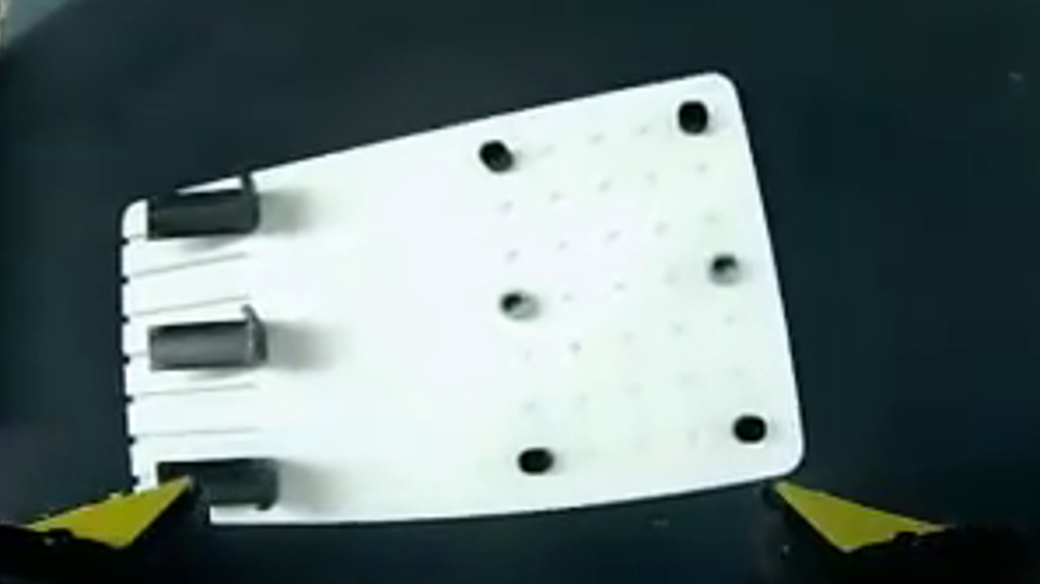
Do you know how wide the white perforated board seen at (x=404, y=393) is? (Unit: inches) Close to 6.2in.
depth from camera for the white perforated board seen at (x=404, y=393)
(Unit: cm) Approximately 29.1cm.
